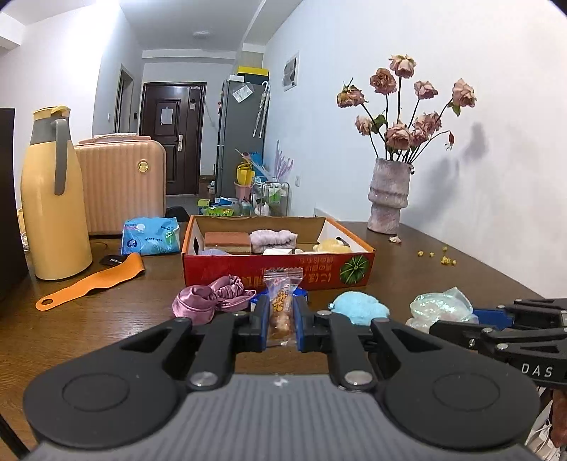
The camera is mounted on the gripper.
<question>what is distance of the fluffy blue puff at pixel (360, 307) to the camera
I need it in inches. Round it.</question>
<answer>Approximately 13 inches.</answer>
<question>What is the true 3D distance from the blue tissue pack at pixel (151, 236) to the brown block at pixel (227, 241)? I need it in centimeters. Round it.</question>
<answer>Approximately 16 centimeters.</answer>
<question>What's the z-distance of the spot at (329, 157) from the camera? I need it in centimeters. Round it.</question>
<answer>Approximately 162 centimeters.</answer>
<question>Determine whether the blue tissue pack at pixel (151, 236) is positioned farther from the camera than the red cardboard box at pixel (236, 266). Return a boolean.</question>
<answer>True</answer>
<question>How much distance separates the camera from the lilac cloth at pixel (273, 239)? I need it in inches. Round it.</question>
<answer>Approximately 22 inches.</answer>
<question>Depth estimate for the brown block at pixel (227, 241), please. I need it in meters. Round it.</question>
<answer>Approximately 0.54 meters.</answer>
